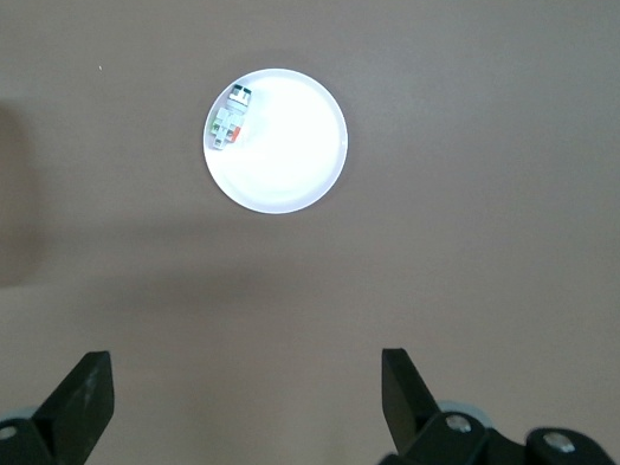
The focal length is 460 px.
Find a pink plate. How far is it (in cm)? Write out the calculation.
Pixel: (298, 172)
Endpoints: (204, 141), (348, 141)
Span in pixels = 348 − 204 = 144 px
Real span ≈ 18.4 cm
Distance = focal length × real span ÷ span in pixels = 460 × 18.4 ÷ 144 = 58.8 cm
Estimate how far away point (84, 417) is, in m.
0.128
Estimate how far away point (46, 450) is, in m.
0.104
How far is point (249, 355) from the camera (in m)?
0.628
